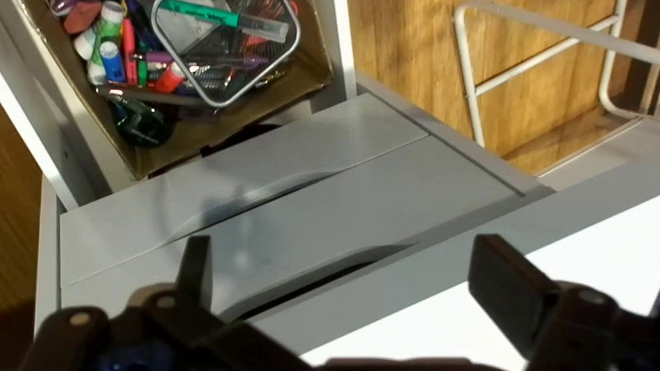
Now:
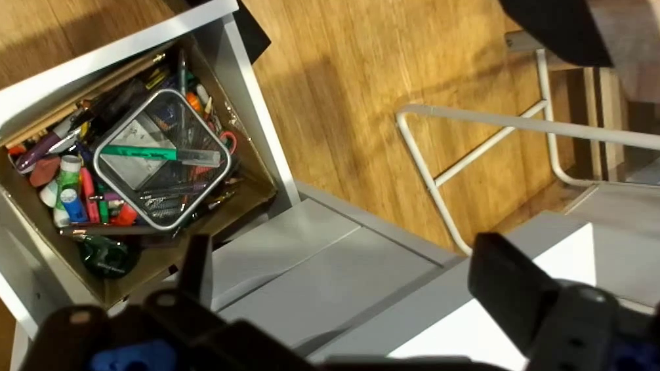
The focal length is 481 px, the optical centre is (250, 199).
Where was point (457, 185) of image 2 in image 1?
[497, 96]
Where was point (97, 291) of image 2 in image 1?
[129, 159]
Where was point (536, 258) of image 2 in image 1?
[641, 204]
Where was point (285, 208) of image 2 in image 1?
[339, 100]
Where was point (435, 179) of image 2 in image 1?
[476, 87]
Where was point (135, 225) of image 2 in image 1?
[175, 94]
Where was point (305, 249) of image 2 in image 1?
[363, 149]
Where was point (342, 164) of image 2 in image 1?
[384, 55]
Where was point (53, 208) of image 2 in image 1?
[88, 61]
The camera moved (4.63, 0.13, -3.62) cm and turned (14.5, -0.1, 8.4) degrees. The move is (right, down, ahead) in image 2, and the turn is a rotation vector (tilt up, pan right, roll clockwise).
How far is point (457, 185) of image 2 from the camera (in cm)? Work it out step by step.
Match in image 1: (497, 96)
Lens distortion: small
Without the rotation = (497, 96) rotated by (-14.5, 0.1, -8.4) degrees = (482, 185)
Disparity in x = 482 − 457 = 25 px
Pixels from centre = 482 − 250 = 232 px
Depth = (focal length × move right − pixels from centre × move ahead) / disparity = (481 × 4.63 − 232 × (-3.62)) / 25 = (2227.03 − (-839.84)) / 25 = 3066.87 / 25 = 122.7 cm
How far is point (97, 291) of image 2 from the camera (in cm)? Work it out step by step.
Match in image 1: (129, 159)
Lens distortion: small
Without the rotation = (129, 159) rotated by (-14.5, 0.1, -8.4) degrees = (132, 300)
Disparity in x = 132 − 97 = 35 px
Pixels from centre = 132 − 250 = -118 px
Depth = (focal length × move right − pixels from centre × move ahead) / disparity = (481 × 4.63 − (-118) × (-3.62)) / 35 = (2227.03 − 427.16) / 35 = 1799.87 / 35 = 51.4 cm
